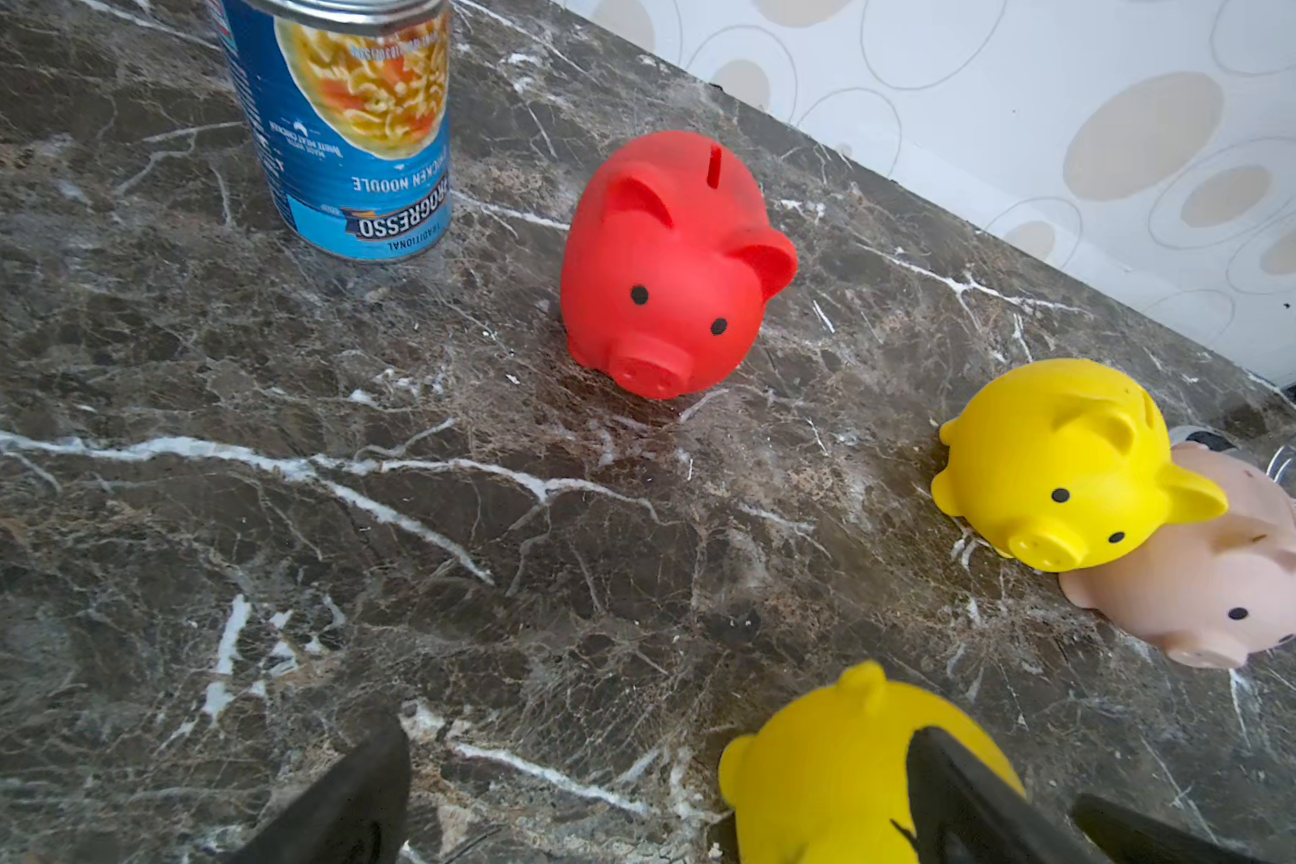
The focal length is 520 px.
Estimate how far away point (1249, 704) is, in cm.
36.8
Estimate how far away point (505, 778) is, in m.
0.203
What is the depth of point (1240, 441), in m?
0.514
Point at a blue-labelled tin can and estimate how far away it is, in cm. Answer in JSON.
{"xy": [337, 66], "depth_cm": 18.7}
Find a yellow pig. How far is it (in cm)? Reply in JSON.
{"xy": [1065, 481], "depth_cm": 26.4}
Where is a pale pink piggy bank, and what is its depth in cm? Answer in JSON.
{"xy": [1225, 585], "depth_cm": 27.3}
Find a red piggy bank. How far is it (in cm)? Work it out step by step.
Pixel: (678, 262)
Endpoints: (576, 209), (761, 322)
Size in the image = √((761 - 576)² + (322 - 209)²) = 217 px
Real size ≈ 9.3 cm
Distance = focal length × real size / size in the image = 520 × 9.3 / 217 = 22.3 cm
